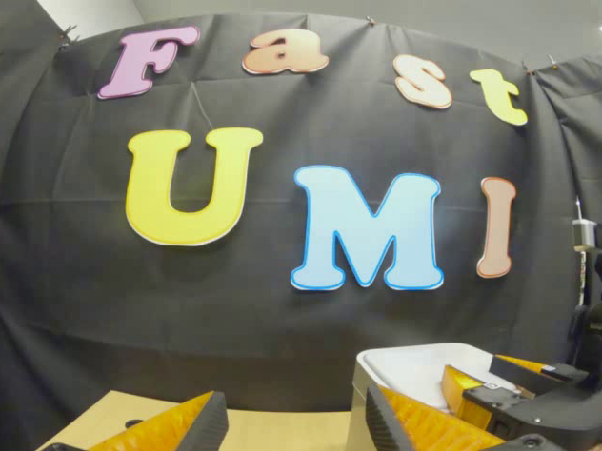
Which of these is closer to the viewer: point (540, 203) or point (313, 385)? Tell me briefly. point (313, 385)
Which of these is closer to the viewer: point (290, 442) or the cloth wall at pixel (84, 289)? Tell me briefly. point (290, 442)
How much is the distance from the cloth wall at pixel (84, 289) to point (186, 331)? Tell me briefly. 13.8 inches or so.
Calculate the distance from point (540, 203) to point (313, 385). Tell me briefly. Roughly 40.8 inches in a straight line.
